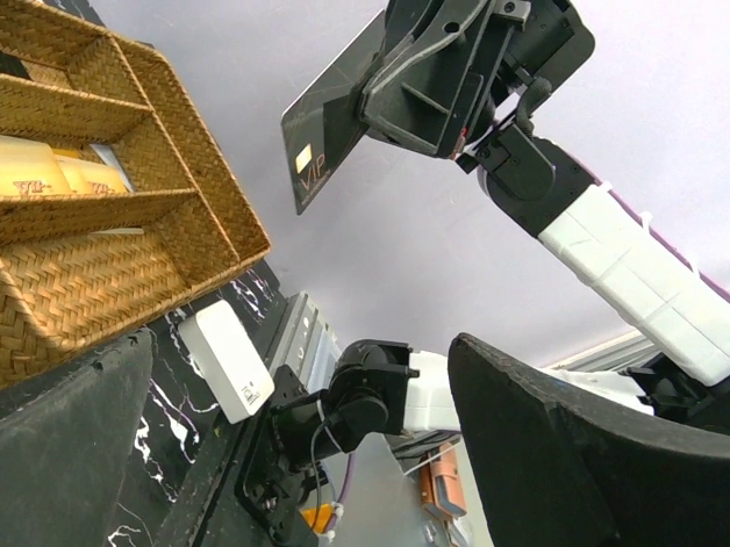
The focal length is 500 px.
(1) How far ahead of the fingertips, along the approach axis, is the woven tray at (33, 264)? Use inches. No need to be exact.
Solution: About 6in, forward only.
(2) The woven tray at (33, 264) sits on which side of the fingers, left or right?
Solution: Hmm, left.
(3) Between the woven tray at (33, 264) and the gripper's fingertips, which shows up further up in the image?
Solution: In the image, the woven tray at (33, 264) appears further up.
